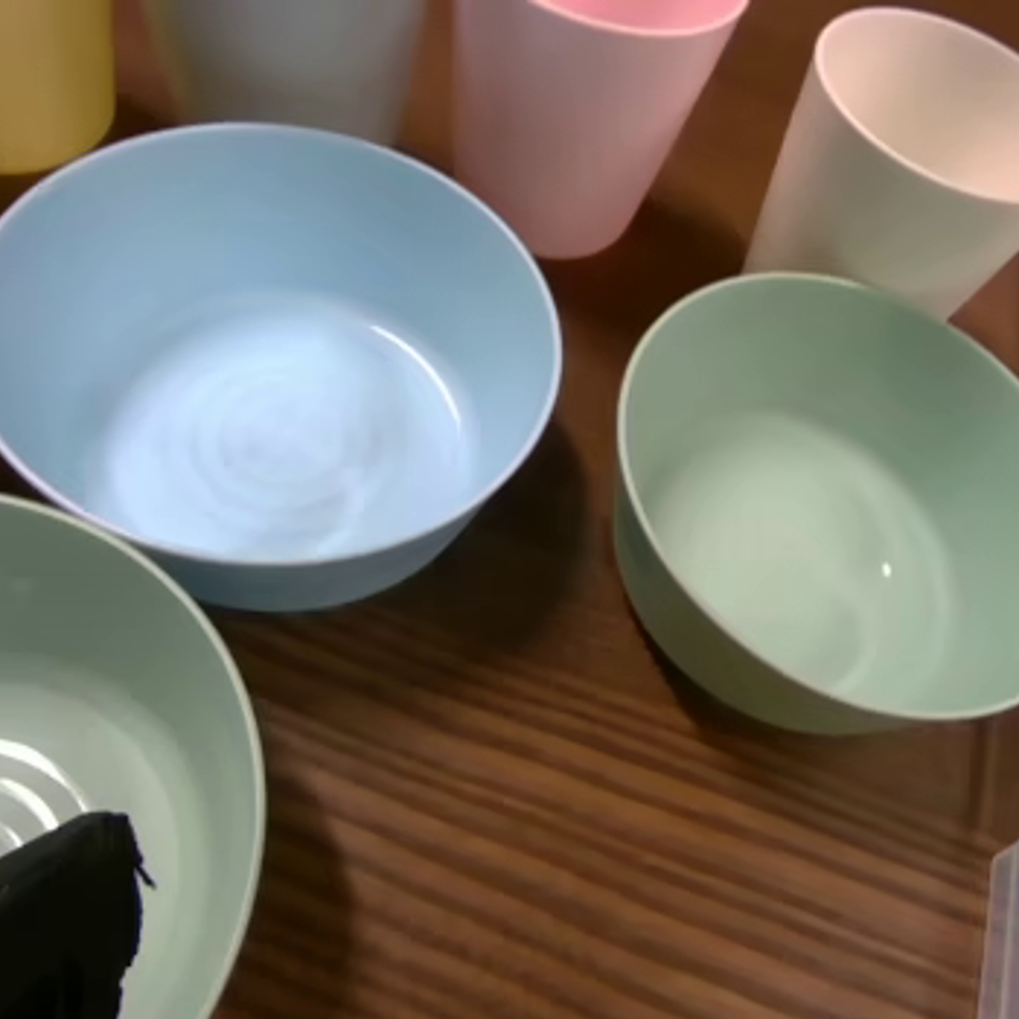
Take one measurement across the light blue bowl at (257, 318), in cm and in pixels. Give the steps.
Actual span ~ 11.6 cm
Edges: (30, 193), (486, 497)
Span in pixels = sqrt((486 - 30)**2 + (497 - 193)**2) = 548 px
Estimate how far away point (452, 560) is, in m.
0.228
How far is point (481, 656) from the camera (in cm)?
21.8
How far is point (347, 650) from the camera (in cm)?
21.1
